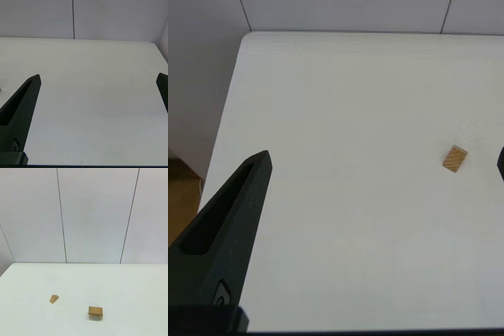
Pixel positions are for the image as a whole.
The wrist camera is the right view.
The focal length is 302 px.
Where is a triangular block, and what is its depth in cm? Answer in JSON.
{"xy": [454, 158], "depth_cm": 48.0}
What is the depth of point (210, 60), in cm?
68.7
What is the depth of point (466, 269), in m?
0.42
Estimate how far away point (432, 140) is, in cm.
51.1
